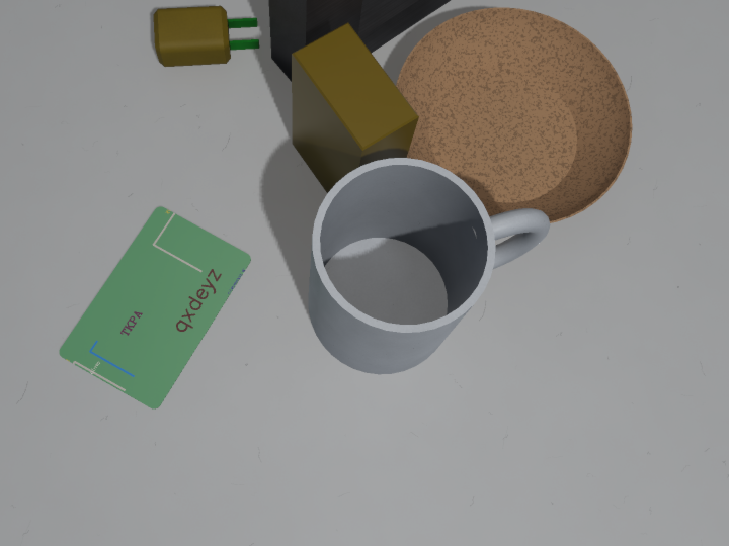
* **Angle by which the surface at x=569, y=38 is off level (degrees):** 56 deg
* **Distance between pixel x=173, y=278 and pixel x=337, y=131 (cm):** 11 centimeters
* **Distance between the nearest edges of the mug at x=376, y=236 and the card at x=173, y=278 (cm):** 3 centimeters
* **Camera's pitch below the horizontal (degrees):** 73 deg
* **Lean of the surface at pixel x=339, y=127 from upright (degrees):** 1 deg
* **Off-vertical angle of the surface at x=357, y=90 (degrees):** 90 deg
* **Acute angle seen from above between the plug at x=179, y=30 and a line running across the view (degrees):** 6 deg
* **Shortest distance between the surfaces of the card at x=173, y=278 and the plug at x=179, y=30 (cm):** 8 centimeters
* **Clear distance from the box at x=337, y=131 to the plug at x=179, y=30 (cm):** 5 centimeters
